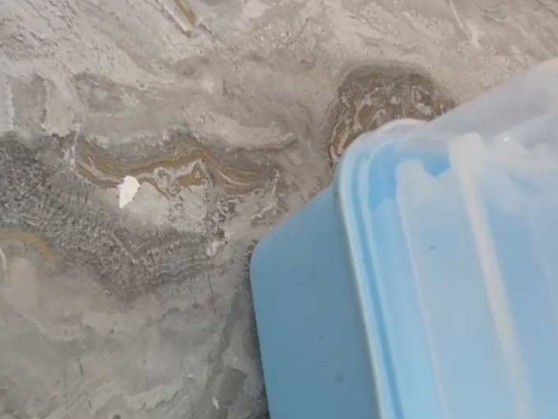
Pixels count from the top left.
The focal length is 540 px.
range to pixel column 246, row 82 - 25cm
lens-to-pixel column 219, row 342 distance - 20cm
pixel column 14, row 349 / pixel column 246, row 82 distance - 15cm
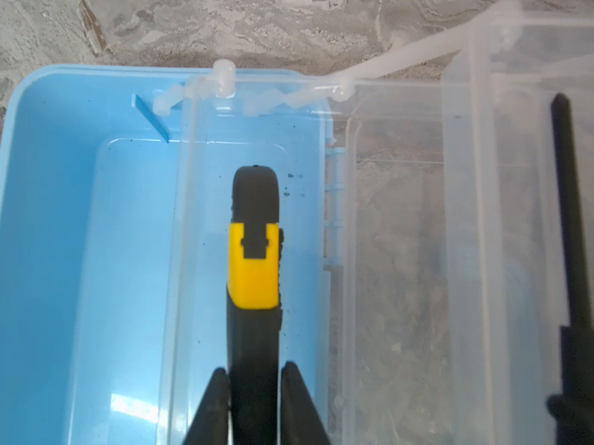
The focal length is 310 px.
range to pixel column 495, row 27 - 9cm
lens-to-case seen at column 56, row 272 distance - 16cm
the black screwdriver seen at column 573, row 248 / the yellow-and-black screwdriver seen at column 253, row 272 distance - 9cm
